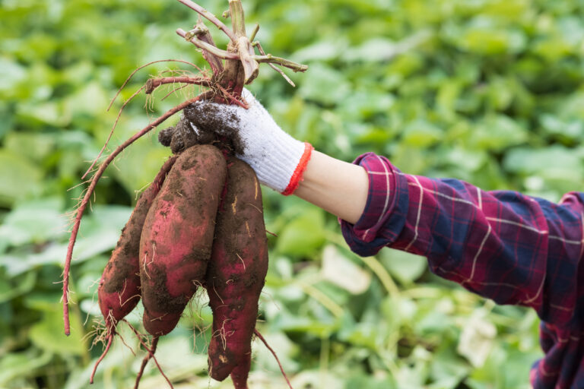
Need depth of the sweet potato at [179, 236] from the camera. Measure in mm.
Answer:
924
Figure out the length of the sweet potato at [179, 236]. Measure in mm.
Answer:
227
Tell me the actual length of the glove cuff at [299, 170]. Measure in mm.
Answer:
70
Could you tell me whether the sweet potato at [179, 236] would fit into a gap 30 mm wide? Reply YES or NO.
Answer:
NO
Tell me how far into the scene the glove cuff at [299, 170] sits, measured from the camera. Measure in mm.
Answer:
993
